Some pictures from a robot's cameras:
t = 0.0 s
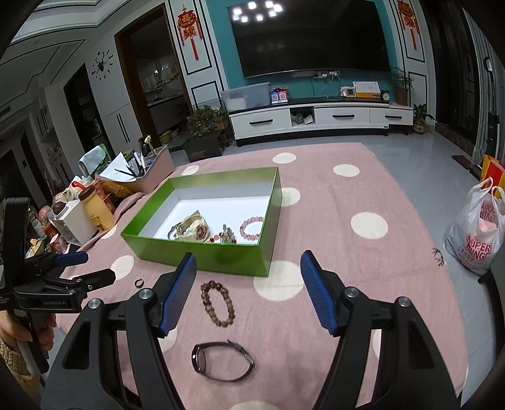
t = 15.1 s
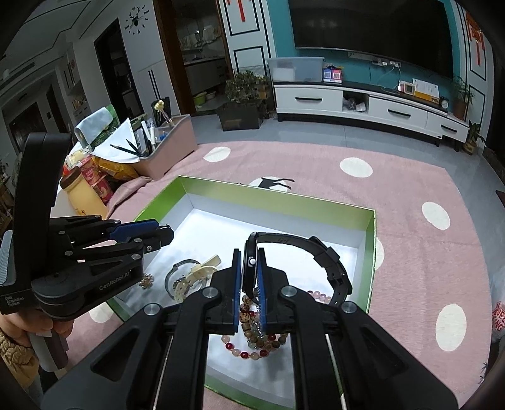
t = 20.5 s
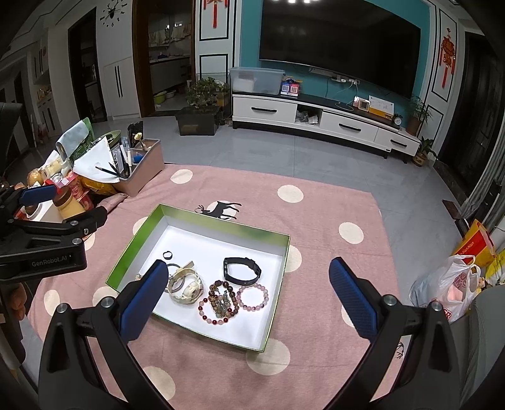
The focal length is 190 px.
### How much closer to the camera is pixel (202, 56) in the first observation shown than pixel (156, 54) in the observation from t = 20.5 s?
905 mm

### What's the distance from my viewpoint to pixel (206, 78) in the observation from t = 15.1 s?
~2791 mm

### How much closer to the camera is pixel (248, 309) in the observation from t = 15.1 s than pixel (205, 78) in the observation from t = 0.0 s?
1636 mm

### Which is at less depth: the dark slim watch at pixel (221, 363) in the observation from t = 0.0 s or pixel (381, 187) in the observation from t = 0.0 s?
The dark slim watch at pixel (221, 363) in the observation from t = 0.0 s

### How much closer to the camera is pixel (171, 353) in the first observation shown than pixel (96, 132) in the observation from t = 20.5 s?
1834 mm

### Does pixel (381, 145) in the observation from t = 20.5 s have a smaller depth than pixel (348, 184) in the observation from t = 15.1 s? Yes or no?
No

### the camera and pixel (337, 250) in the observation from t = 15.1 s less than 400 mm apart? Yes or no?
Yes

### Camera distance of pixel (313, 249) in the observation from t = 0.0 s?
~291 mm

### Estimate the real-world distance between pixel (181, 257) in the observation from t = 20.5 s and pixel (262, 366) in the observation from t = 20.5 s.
~262 mm

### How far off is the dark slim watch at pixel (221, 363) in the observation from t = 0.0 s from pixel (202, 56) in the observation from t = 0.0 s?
~2414 mm

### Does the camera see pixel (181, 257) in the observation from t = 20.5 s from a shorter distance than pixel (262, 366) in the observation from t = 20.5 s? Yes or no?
No

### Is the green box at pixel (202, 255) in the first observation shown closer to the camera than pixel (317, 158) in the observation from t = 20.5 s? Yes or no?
Yes

